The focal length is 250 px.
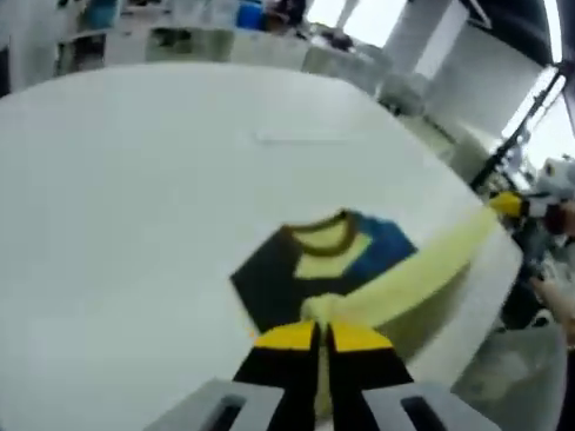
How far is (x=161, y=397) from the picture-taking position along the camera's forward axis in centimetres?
17.8

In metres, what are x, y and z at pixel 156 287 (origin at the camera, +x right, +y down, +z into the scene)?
(-0.157, 0.083, 0.259)

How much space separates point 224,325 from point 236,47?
2331 millimetres

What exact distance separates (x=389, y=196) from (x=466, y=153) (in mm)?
2090

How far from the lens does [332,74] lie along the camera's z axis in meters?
2.176

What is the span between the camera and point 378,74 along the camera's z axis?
2.324 meters

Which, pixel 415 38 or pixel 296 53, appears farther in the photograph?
pixel 415 38

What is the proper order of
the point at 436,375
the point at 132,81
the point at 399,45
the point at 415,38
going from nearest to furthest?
the point at 436,375
the point at 132,81
the point at 415,38
the point at 399,45

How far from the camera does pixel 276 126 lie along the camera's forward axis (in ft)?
1.952

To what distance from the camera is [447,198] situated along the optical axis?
2.040ft

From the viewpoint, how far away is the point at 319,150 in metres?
0.573

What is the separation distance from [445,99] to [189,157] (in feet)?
17.515

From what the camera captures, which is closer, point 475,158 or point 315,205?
point 315,205

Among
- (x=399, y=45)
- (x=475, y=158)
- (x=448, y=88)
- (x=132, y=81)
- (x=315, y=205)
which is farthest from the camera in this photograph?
(x=448, y=88)

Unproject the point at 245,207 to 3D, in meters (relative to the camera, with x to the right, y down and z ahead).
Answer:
(-0.066, -0.012, 0.386)

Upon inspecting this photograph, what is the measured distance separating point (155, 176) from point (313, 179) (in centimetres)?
29.4

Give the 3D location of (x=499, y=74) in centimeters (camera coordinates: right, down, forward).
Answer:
(379.4, -268.7, 280.4)

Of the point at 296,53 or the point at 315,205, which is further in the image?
the point at 296,53

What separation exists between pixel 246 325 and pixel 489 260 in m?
0.607

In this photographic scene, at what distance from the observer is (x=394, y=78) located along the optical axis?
2.875m

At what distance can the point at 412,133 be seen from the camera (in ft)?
2.995

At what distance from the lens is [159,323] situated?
23.2cm

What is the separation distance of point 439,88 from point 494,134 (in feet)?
4.933
